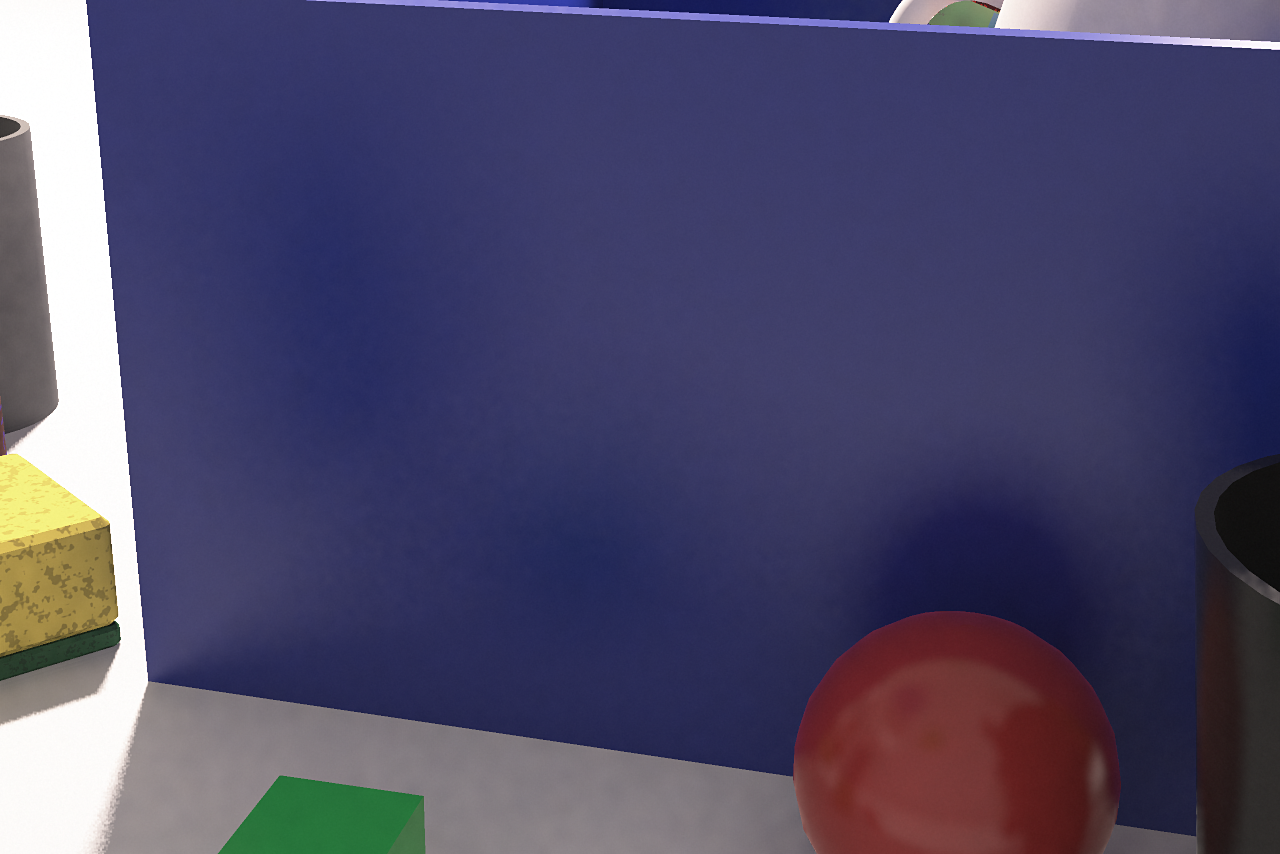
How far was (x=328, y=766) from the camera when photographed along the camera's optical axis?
40.4 centimetres

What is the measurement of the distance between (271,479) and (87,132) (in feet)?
2.48

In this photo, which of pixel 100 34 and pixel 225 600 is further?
pixel 225 600

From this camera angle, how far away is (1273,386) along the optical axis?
0.35 m

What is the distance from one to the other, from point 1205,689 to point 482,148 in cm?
18.4

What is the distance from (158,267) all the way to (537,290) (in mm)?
91

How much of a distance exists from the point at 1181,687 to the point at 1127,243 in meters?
0.10

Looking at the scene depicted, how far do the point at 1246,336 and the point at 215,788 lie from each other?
24.2 cm

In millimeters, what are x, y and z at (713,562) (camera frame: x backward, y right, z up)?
(-389, 16, -30)

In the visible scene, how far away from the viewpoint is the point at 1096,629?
37.2 centimetres

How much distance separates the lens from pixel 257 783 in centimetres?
39.6

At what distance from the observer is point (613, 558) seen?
1.297 feet

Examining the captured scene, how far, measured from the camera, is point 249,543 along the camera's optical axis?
0.42 metres

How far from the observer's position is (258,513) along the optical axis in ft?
1.36

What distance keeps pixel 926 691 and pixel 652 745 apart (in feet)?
0.34

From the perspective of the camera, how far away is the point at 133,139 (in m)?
0.39

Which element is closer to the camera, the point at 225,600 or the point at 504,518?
the point at 504,518

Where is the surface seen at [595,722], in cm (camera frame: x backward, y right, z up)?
(-41.1, -1.0, -7.0)

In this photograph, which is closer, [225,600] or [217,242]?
[217,242]

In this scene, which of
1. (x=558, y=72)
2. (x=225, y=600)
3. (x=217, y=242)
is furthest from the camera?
(x=225, y=600)

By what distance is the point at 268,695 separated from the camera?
432mm

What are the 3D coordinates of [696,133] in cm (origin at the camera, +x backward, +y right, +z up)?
(-35.8, 1.2, 6.0)

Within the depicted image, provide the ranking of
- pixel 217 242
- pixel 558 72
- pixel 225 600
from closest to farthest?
pixel 558 72 → pixel 217 242 → pixel 225 600
